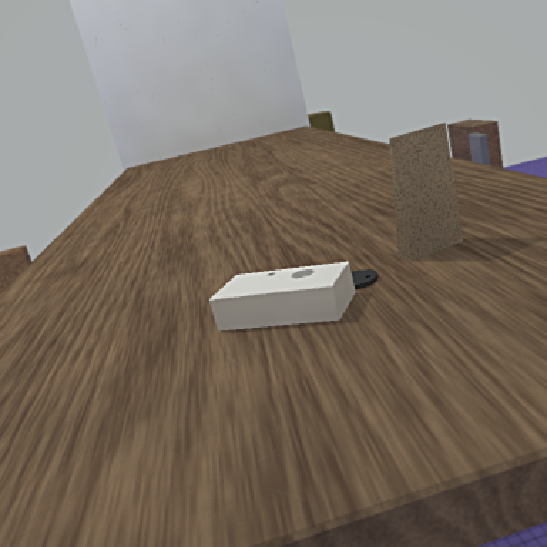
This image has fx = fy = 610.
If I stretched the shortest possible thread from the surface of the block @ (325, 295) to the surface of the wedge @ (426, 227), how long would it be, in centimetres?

6cm.

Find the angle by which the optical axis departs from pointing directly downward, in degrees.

73 degrees.

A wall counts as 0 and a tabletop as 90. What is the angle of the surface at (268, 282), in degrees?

89 degrees.

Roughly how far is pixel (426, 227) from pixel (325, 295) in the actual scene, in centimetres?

11cm.

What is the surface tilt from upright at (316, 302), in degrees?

0 degrees.

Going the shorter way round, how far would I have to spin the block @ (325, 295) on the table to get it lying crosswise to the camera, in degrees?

20 degrees.

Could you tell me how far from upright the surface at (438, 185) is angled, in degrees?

0 degrees.

